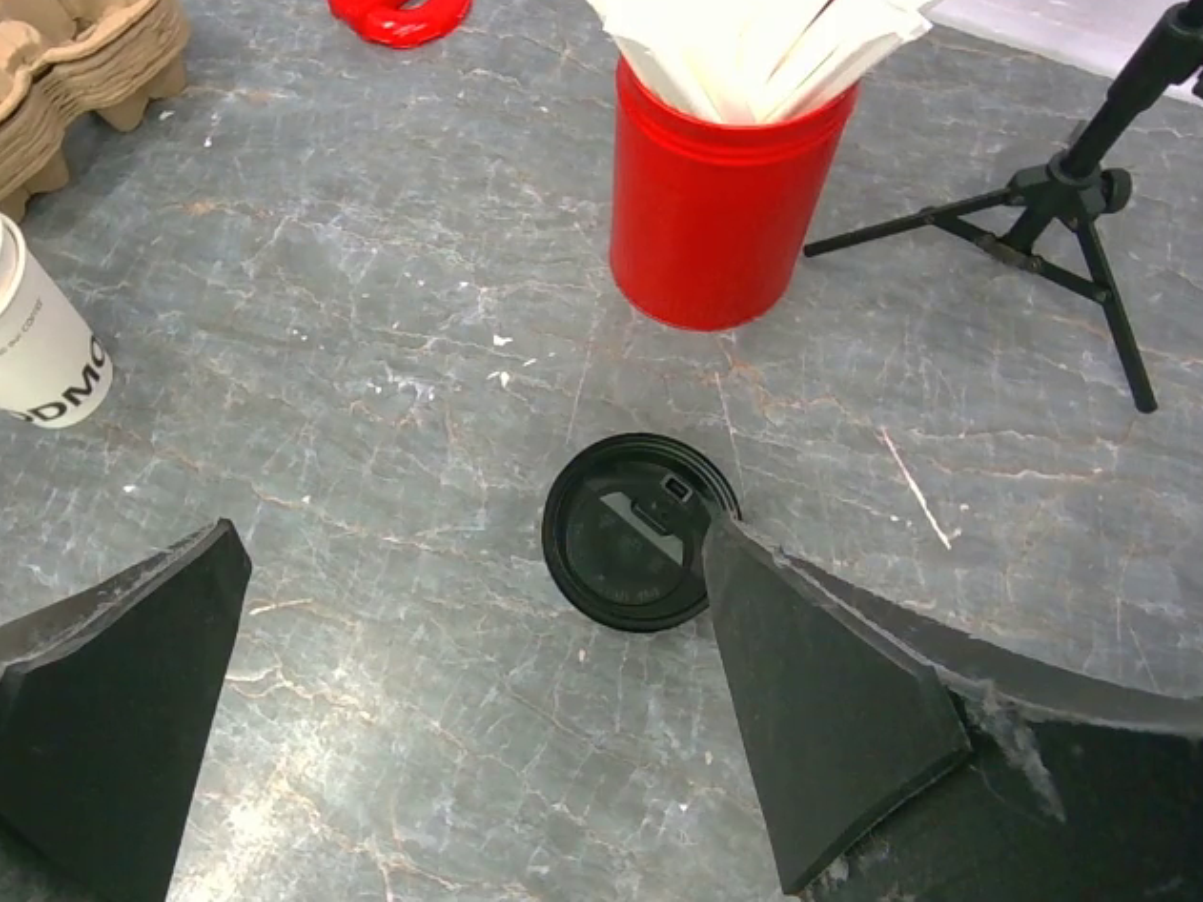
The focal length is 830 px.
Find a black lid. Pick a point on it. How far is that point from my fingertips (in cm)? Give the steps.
Where the fingertips would meet: at (471, 540), depth ~ 15.0 cm
Black lid: at (637, 496), depth ~ 39.8 cm
Ahead = object depth - fingertip depth = 39.8 - 15.0 = 24.8 cm
Right of the fingertips ~ 7.7 cm
Down from the fingertips ~ 0.7 cm
Distance = sqrt(ahead**2 + right**2 + down**2) = sqrt(24.8**2 + 7.7**2 + 0.7**2) = 26.0 cm
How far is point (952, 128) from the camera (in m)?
0.499
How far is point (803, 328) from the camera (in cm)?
45.6
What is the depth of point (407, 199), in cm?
52.7
